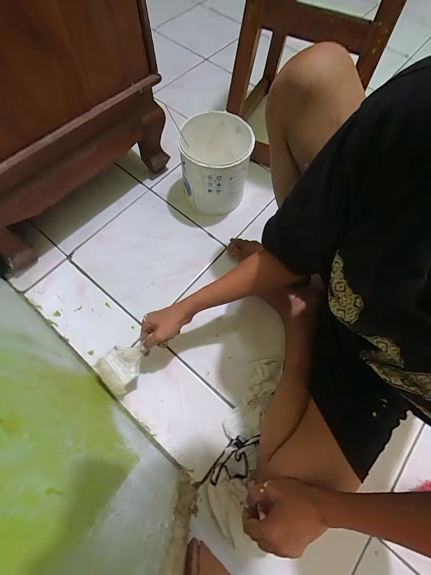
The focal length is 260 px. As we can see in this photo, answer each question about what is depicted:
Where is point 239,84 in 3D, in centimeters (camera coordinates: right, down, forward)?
(6.4, -53.1, 68.3)

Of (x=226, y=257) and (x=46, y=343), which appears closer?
(x=46, y=343)

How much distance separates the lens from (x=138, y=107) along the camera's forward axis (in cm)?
60.8

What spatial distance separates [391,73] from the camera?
1.103 meters

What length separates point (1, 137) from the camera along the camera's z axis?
47.4cm

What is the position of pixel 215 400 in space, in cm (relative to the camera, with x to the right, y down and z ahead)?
(-0.1, 27.3, 63.1)

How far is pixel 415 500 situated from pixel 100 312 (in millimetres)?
651

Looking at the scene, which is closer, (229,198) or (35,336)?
(35,336)

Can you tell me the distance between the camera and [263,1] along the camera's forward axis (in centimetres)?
53.2

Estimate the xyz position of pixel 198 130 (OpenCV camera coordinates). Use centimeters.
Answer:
(-4.3, -39.1, 65.0)

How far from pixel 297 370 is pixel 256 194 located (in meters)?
0.502

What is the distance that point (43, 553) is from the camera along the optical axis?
6.78 inches

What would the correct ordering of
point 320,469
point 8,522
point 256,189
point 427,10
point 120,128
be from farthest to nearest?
point 427,10 > point 256,189 > point 120,128 > point 320,469 > point 8,522

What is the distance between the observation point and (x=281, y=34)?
774mm

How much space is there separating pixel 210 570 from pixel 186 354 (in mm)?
347

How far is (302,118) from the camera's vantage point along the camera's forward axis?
35.1 cm

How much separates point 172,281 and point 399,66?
1339 millimetres

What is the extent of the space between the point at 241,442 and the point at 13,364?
1.352 feet

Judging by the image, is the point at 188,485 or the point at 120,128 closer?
the point at 188,485

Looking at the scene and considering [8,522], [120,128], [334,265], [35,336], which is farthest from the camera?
[120,128]

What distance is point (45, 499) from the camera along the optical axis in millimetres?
210

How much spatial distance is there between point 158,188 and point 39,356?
55.6 centimetres

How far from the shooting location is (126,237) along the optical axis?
2.315 feet
